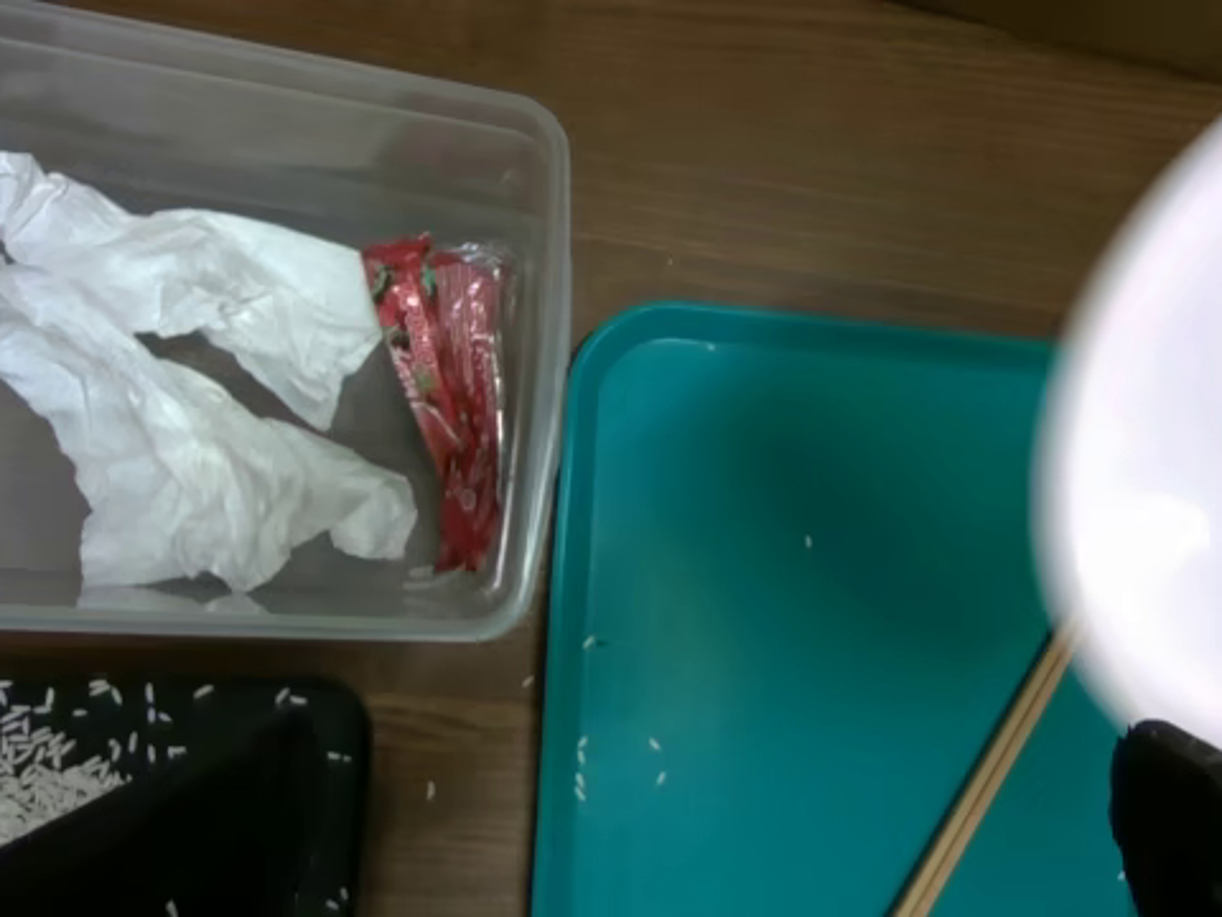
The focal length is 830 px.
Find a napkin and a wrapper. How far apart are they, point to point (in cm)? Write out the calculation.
Napkin: at (164, 383), depth ≈ 30.9 cm
Wrapper: at (444, 383), depth ≈ 33.7 cm
Difference in the image plane ≈ 9.7 cm
Depth difference = 33.7 − 30.9 = 2.8 cm
Straight-line distance = √(difference in the image plane² + depth difference²) = √(9.7² + 2.8²) = 10.1 cm
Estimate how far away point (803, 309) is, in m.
0.410
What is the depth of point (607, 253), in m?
0.392
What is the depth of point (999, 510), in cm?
41.5
